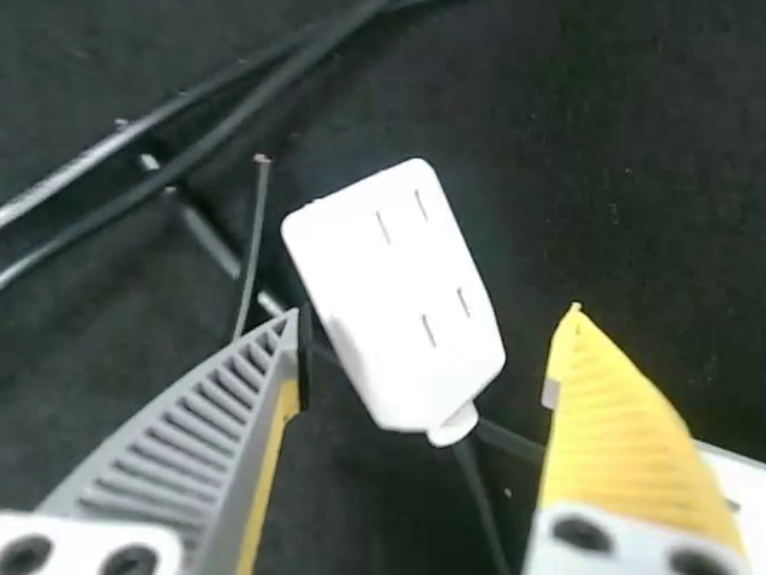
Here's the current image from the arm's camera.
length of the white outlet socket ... 2 inches
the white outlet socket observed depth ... 5 inches
